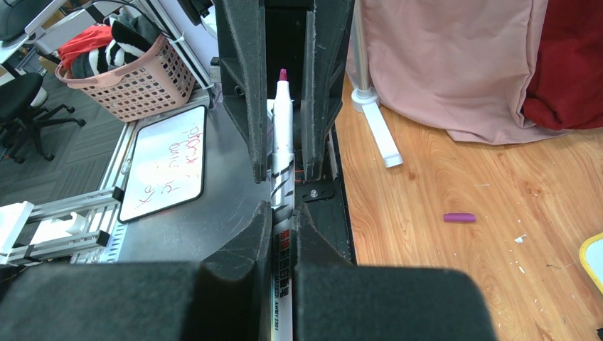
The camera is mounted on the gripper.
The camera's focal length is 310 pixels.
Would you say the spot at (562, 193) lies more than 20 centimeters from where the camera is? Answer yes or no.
yes

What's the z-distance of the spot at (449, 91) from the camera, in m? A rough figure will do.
Roughly 0.53 meters.

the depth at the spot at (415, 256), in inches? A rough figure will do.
About 18 inches from the camera.

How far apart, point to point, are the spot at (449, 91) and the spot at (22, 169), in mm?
Close to 3410 millimeters.

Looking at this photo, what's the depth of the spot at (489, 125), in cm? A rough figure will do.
52 centimeters from the camera.

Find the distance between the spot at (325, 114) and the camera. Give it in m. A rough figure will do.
I'd say 0.12 meters.

